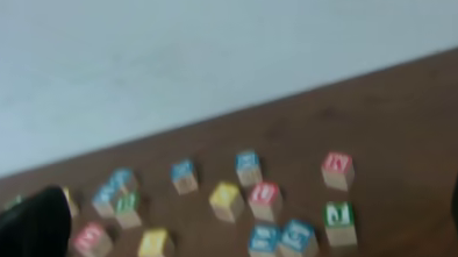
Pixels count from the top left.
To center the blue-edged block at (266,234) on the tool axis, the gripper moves 2 centimeters right and 26 centimeters down.
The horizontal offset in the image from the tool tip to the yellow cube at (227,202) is 3 centimeters left.
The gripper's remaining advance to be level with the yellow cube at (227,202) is 28 centimeters.
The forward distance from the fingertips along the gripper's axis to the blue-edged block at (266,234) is 23 centimeters.
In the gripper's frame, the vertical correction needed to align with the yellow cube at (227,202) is 27 centimeters down.
